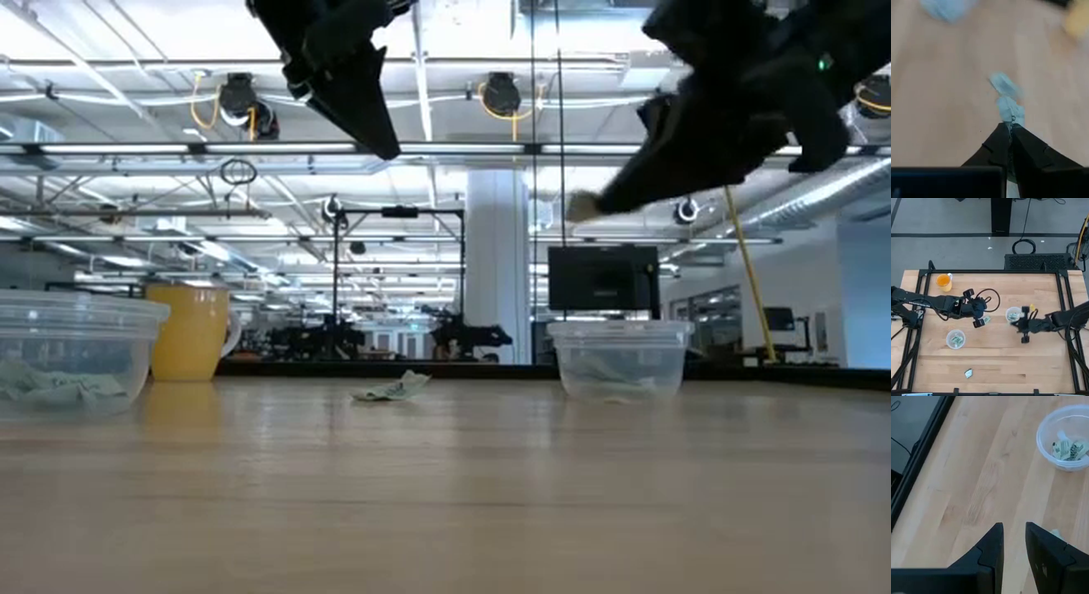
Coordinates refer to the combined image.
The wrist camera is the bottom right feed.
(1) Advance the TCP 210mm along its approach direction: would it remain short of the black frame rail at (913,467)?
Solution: Yes.
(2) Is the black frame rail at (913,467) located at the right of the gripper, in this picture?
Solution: No.
